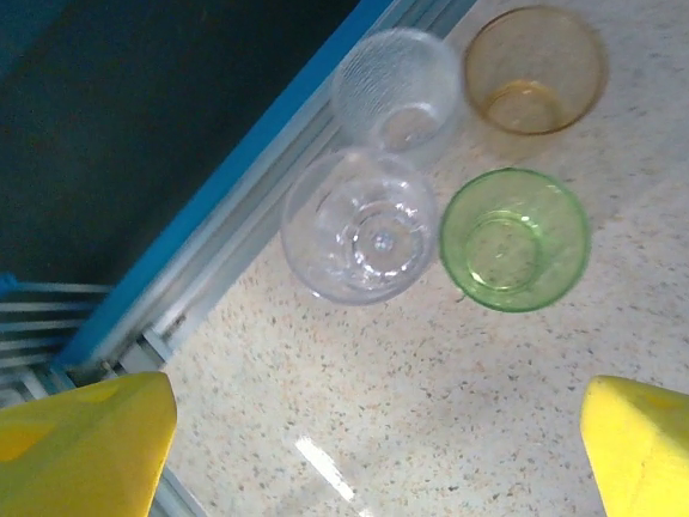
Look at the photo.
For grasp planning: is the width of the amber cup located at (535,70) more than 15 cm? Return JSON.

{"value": false}

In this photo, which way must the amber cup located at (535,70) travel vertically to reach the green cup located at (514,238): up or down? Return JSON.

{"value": "down"}

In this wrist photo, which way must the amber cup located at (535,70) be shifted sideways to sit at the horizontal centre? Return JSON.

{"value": "left"}

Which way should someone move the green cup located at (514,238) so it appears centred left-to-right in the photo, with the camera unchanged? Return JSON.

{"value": "left"}

